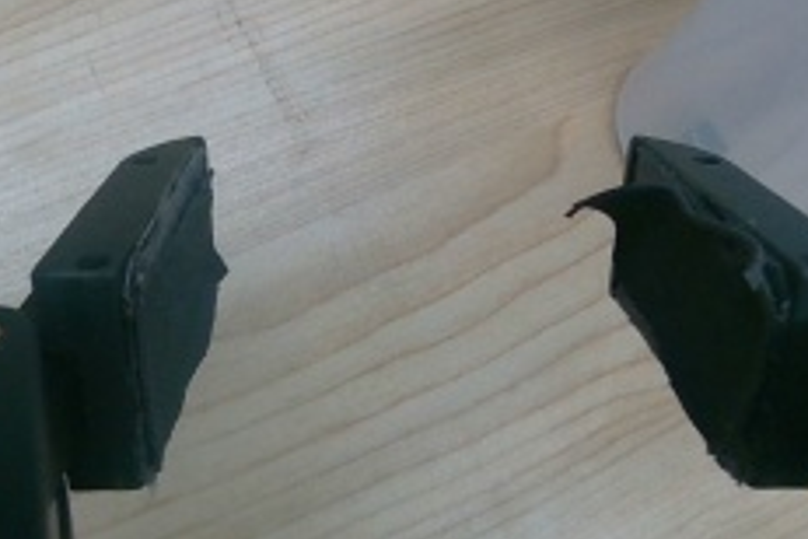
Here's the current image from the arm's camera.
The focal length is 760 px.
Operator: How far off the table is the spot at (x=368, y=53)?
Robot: 0 millimeters
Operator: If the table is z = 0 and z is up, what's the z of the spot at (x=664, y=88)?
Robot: 23 millimeters
